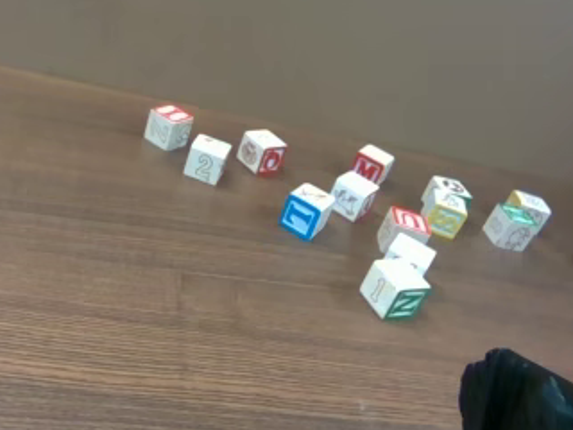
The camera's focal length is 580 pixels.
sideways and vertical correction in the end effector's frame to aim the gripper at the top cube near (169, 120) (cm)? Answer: It's 2.9cm left and 11.4cm down in the gripper's frame.
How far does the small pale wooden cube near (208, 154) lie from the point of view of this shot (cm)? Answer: It's roughly 49.1cm from the lens.
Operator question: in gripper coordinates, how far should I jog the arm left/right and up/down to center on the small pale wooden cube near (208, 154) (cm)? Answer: Go 0.6cm right and 12.9cm down.
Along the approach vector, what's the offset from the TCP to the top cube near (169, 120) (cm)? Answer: 41.8cm along the approach axis.
